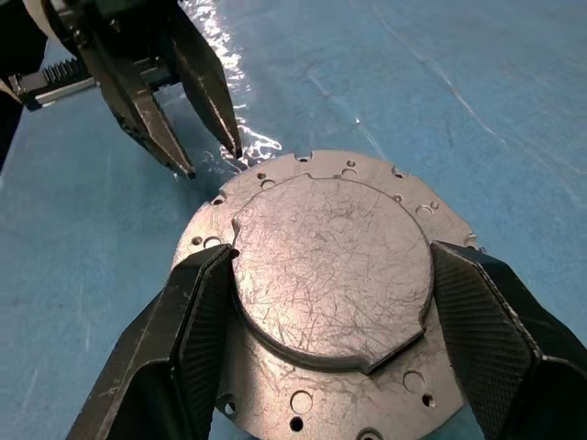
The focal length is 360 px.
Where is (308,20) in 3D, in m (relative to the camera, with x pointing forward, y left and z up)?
(0.275, -0.015, 0.152)

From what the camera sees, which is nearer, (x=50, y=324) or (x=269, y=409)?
(x=269, y=409)

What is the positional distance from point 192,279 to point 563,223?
145mm

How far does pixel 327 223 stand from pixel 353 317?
28 mm

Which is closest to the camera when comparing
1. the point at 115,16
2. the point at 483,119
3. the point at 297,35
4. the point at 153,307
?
the point at 153,307

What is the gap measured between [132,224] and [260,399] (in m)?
0.118

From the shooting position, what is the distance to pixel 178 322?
6.5 centimetres

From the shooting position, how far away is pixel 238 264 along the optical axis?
0.098 meters

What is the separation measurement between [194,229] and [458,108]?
0.154m

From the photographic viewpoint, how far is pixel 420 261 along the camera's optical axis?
9.5cm

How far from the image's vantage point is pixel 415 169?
17.2cm

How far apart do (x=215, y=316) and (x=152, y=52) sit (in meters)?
0.130

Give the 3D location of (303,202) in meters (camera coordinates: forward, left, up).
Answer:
(0.109, -0.004, 0.005)

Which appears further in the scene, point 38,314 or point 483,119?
point 483,119

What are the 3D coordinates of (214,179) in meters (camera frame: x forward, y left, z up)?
(0.181, 0.038, 0.020)

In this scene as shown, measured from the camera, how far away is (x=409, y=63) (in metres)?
0.220

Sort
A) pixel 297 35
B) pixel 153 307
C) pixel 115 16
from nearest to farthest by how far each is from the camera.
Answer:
pixel 153 307
pixel 115 16
pixel 297 35

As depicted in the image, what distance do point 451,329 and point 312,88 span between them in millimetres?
177

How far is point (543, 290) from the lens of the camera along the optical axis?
0.129 m

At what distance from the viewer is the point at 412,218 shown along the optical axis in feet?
0.339

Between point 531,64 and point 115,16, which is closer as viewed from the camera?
point 115,16

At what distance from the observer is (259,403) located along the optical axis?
0.265ft

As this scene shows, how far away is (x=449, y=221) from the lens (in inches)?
4.29
